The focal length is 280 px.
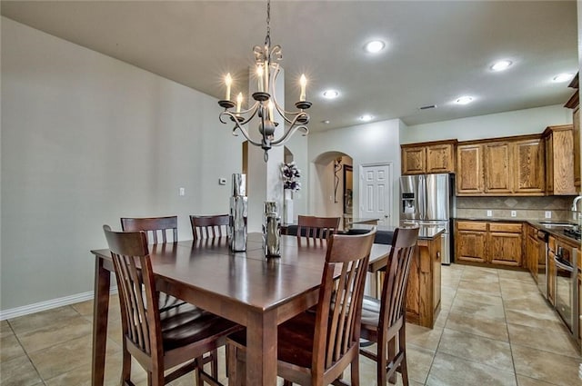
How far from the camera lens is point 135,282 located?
42.8 inches

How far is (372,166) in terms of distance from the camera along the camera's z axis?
5770mm

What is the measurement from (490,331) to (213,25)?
3698mm

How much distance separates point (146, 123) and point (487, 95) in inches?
194

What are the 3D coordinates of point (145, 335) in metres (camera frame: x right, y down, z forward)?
(-0.59, 0.57, 1.11)

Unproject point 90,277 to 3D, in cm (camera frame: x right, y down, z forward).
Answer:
(-220, 93, 302)

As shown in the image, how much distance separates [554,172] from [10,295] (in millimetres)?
6871

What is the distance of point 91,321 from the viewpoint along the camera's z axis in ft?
8.19

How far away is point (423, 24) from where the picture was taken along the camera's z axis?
2533 mm

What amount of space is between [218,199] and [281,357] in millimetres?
3480

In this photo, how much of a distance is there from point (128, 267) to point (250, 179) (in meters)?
2.35

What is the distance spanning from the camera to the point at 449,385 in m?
1.70

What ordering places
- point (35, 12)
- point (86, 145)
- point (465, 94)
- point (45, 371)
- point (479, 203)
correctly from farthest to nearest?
point (479, 203)
point (465, 94)
point (86, 145)
point (35, 12)
point (45, 371)

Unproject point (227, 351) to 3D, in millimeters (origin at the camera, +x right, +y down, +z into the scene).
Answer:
(-344, 867, 1505)

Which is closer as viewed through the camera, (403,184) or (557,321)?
(557,321)

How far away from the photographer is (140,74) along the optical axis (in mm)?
3430

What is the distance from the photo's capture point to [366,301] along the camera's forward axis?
1.66 metres

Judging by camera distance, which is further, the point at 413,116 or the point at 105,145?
the point at 413,116

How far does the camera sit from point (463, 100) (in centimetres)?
442

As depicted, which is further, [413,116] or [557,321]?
[413,116]

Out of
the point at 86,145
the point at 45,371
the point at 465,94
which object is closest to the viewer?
the point at 45,371

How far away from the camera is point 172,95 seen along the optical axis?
3.76 meters

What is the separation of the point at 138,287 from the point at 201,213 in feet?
10.1
